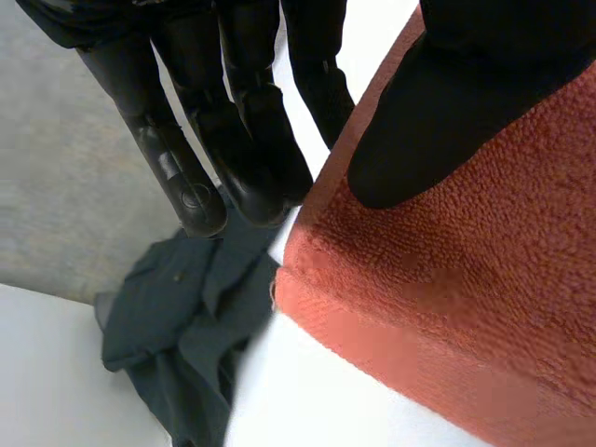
Operator: I need to know: is the point at x=115, y=108 over 300 mm from the camera?
Robot: Yes.
Operator: I need to know: is the point at x=199, y=363 over 500 mm from the camera?
Robot: No.
Operator: I need to know: is the point at x=154, y=426 over 230 mm from the camera?
Robot: Yes.
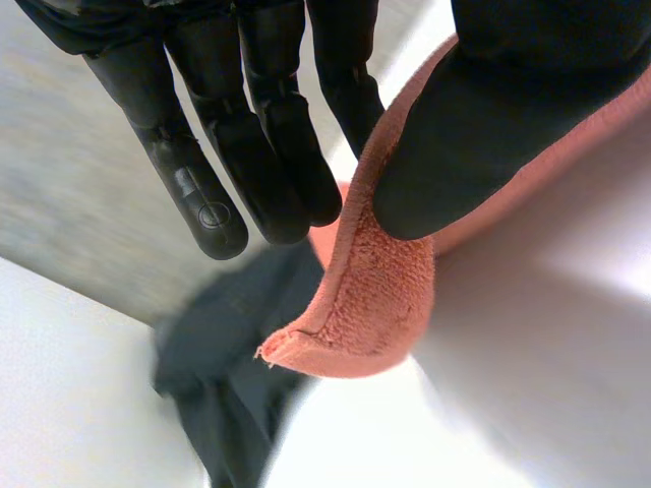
Operator: I need to know: is the point at x=94, y=101 over 200 mm from the camera?
Robot: Yes.
Operator: I need to know: is the point at x=472, y=367 over 100 mm from the camera?
Robot: Yes.
Operator: I need to know: is the point at x=361, y=384 over 660 mm from the camera?
Robot: No.
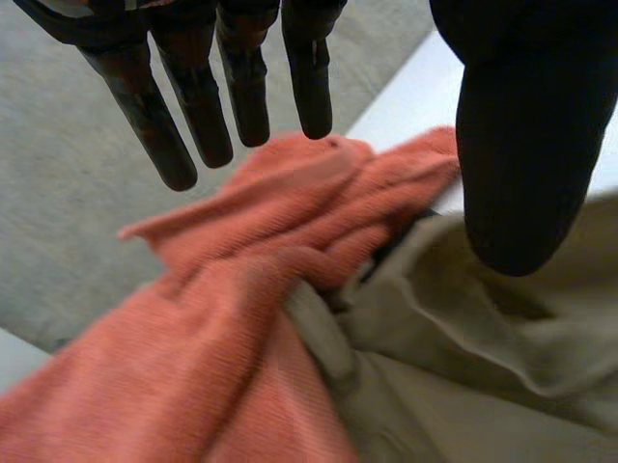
Operator: I need to know: is the point at x=385, y=154 over 480 mm from the camera?
Robot: No.
Operator: I need to know: is the point at x=204, y=254 over 500 mm from the camera?
Robot: No.
Operator: I need to know: is the point at x=75, y=99 over 200 mm from the camera?
Robot: Yes.
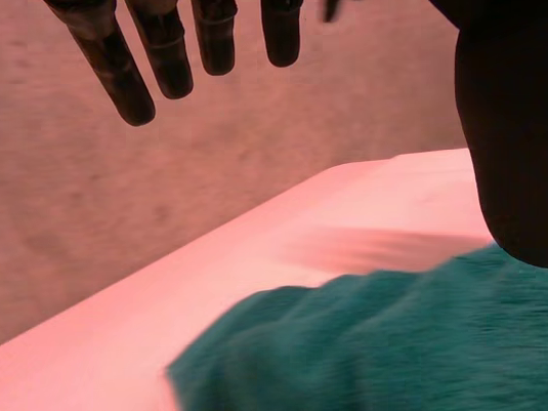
Operator: I need to know: is the point at x=125, y=273 over 1000 mm from the camera?
Robot: No.
Operator: I need to know: is the point at x=40, y=170 over 1000 mm from the camera?
Robot: No.
Operator: I need to know: is the point at x=207, y=322 over 1000 mm from the camera?
Robot: No.
